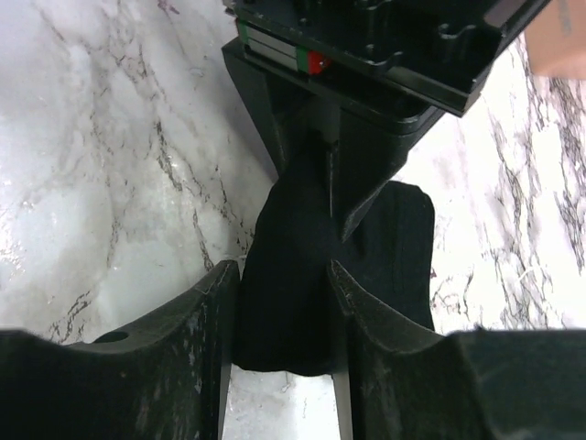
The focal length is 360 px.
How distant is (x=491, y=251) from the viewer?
242 mm

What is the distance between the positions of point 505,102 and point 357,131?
0.733 feet

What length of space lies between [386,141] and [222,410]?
9.1 cm

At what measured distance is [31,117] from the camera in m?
0.13

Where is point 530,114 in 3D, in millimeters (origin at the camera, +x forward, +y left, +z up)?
(277, -183, 85)

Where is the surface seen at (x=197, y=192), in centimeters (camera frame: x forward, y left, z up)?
(15.7, 4.3, 1.3)

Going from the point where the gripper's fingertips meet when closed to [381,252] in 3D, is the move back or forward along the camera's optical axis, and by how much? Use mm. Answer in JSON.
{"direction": "forward", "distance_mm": 25}

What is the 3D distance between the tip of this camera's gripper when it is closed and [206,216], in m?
0.04

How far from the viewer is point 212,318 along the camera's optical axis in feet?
0.32

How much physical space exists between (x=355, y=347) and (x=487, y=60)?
6.5cm

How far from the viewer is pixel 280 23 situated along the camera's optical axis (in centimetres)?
9.1

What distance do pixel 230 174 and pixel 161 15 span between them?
75mm

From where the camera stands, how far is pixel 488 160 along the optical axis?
0.25 metres

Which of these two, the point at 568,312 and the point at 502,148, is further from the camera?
the point at 568,312

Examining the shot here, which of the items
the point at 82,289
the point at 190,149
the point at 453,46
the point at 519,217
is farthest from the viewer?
the point at 519,217

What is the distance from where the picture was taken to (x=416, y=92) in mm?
83

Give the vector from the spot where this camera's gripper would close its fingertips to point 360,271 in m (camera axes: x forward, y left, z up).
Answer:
(0.016, -0.035, -0.003)

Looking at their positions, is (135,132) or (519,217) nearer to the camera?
(135,132)

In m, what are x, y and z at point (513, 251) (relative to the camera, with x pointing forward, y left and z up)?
(0.254, -0.155, -0.021)

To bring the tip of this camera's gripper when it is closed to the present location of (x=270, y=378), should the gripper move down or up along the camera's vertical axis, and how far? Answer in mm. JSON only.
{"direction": "down", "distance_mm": 52}

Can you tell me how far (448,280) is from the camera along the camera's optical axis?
222 millimetres

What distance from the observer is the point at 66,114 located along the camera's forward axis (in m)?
0.14

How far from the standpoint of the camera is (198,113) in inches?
6.27

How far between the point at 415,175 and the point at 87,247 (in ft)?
0.57

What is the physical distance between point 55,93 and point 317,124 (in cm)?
10.1

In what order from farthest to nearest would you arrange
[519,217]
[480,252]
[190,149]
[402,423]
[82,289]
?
[519,217] → [480,252] → [190,149] → [82,289] → [402,423]

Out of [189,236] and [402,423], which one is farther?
[189,236]
